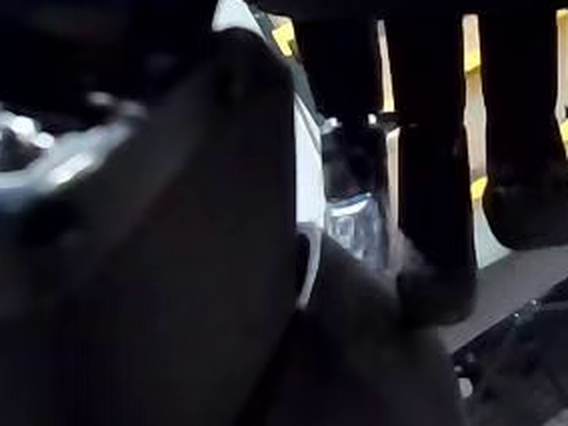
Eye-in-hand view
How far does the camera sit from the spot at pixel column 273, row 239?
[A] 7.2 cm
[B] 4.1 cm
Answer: A
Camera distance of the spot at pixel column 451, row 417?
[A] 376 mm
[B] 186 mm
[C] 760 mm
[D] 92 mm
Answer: D
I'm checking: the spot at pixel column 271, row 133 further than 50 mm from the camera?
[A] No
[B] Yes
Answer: B
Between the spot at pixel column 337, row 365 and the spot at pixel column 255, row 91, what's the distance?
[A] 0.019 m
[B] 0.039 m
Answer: B
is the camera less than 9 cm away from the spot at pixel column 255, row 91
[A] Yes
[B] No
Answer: A
